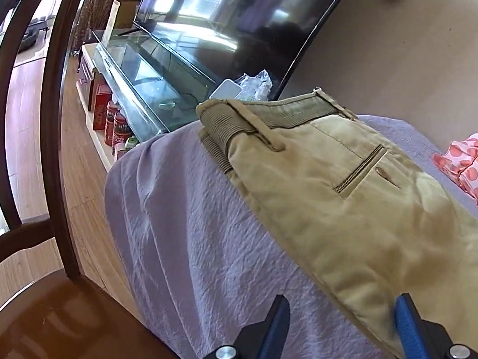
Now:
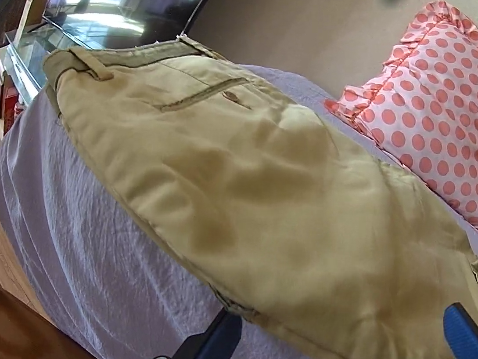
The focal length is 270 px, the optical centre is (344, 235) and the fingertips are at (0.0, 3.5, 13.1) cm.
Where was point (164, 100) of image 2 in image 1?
[334, 178]
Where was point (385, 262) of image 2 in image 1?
out of view
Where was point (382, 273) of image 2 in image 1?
out of view
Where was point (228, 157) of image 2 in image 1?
[401, 250]
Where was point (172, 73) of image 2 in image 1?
[327, 140]
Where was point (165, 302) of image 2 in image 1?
[317, 348]
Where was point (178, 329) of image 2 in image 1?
out of view
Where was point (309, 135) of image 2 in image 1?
[443, 214]
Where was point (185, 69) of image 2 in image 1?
[337, 137]
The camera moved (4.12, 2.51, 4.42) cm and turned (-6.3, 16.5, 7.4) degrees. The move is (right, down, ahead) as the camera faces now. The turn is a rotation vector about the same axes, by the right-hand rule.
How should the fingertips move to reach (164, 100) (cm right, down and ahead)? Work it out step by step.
In image 1: (334, 178)
Lens distortion: too large to triangulate
Estimated depth: about 11.1 cm
Right of the camera: about -9.9 cm
Down from the camera: about -7.5 cm
Offset = (right, down, depth) - fingertips = (-9.9, -7.5, 11.1) - (0.0, 3.5, 13.1) = (-9.9, -11.0, -2.0) cm
Would the fingertips close on that exact spot? no
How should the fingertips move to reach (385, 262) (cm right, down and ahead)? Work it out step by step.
In image 1: out of view, so can't triangulate
Estimated depth: about 13.8 cm
Right of the camera = (x - centre x) * depth / focal length = (385 - 344) * 13.8 / 270 = 2.1 cm
Down from the camera = (y - centre y) * depth / focal length = (262 - 235) * 13.8 / 270 = 1.4 cm
Offset = (right, down, depth) - fingertips = (2.1, 1.4, 13.8) - (0.0, 3.5, 13.1) = (2.1, -2.1, 0.7) cm
Would the fingertips close on that exact spot? no
